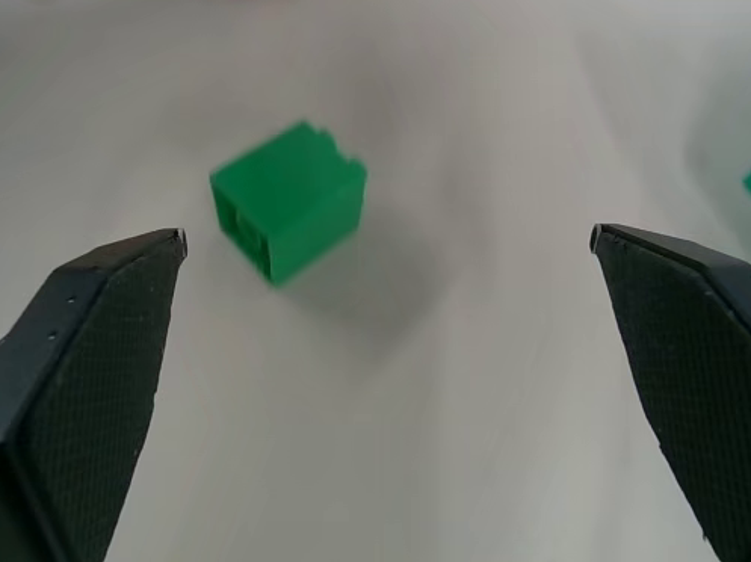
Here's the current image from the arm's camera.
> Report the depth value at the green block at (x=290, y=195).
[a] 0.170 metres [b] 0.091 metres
a
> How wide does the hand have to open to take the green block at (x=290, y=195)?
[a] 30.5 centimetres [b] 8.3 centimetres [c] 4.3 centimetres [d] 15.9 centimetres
c
